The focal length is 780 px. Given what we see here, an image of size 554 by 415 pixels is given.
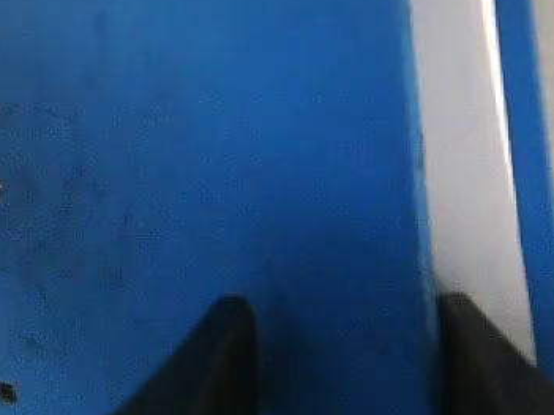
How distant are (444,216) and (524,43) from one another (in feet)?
0.101

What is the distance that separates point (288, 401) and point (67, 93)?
0.081 m

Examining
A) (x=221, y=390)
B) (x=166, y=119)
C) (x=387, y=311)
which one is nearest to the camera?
(x=221, y=390)

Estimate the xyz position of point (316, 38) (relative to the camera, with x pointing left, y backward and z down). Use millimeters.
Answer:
(-6, -121, -27)

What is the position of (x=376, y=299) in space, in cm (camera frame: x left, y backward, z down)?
(-1.5, -11.5, 1.3)

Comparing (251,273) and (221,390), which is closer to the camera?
(221,390)

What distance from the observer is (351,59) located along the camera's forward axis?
0.117 metres

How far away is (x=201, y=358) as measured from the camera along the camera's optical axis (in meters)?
0.098

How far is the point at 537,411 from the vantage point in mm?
84

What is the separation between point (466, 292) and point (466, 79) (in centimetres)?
3.4

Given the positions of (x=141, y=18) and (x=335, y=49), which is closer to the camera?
(x=335, y=49)

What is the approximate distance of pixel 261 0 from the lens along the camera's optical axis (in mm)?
128

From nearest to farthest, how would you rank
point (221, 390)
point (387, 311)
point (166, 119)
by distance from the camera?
point (221, 390) < point (387, 311) < point (166, 119)

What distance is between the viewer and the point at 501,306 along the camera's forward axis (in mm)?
122

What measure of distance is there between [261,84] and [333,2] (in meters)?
0.019

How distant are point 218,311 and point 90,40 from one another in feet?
0.241

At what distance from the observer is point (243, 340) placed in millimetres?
106

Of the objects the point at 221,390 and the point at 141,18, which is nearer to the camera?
the point at 221,390

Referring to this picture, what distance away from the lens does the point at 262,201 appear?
0.129 metres

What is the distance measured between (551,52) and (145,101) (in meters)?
0.074

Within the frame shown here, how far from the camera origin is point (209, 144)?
5.40 inches

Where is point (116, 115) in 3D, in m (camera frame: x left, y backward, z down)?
(0.031, -0.155, -0.018)

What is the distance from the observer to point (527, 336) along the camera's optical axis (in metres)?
0.121
